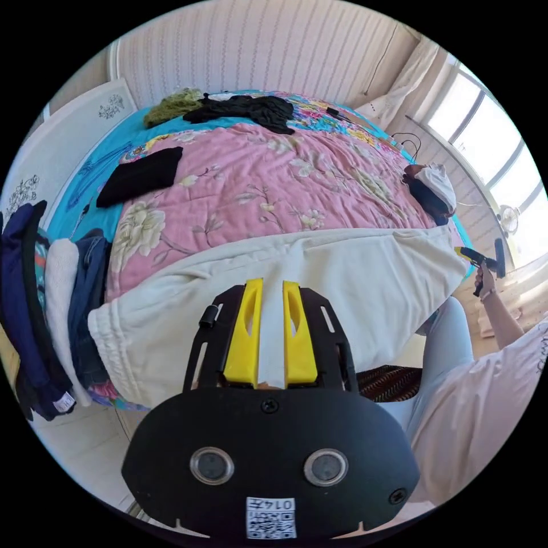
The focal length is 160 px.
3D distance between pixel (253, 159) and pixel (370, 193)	0.39 m
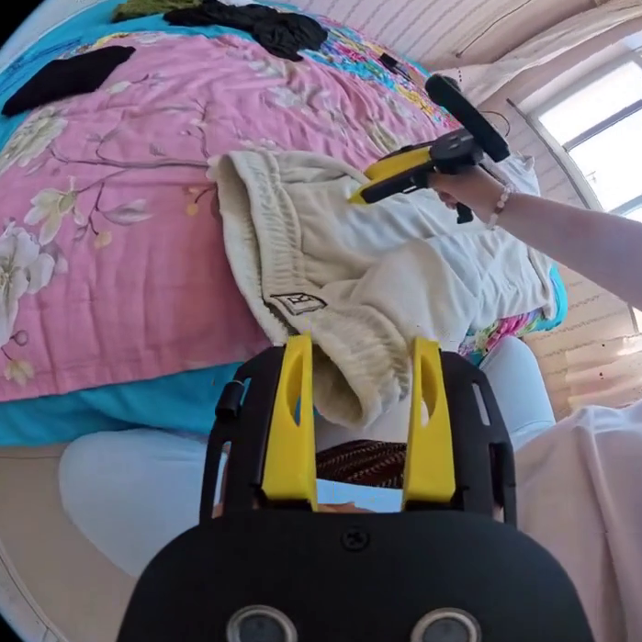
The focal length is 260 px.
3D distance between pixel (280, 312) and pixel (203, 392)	0.12 m
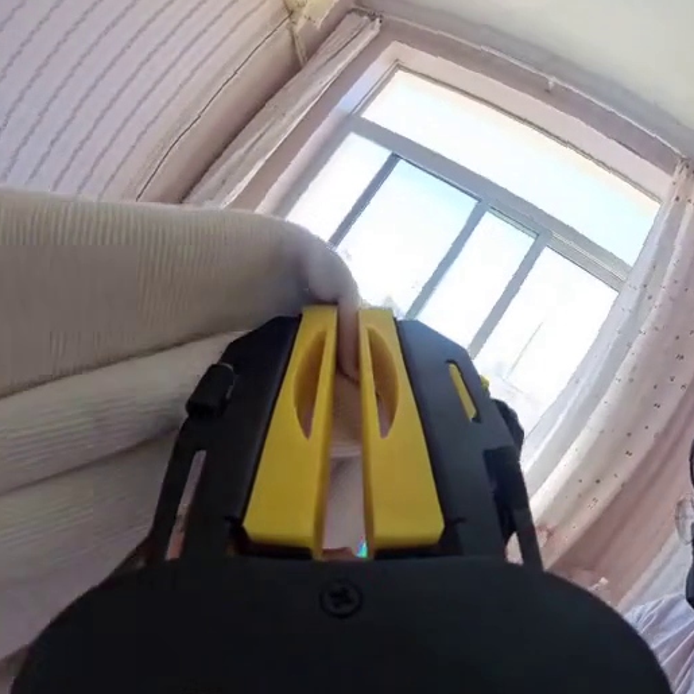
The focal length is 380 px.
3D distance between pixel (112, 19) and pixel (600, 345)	2.67 m
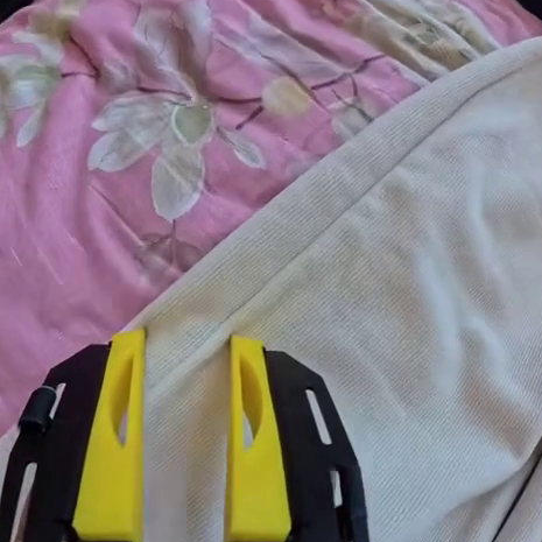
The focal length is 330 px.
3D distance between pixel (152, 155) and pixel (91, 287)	0.09 m
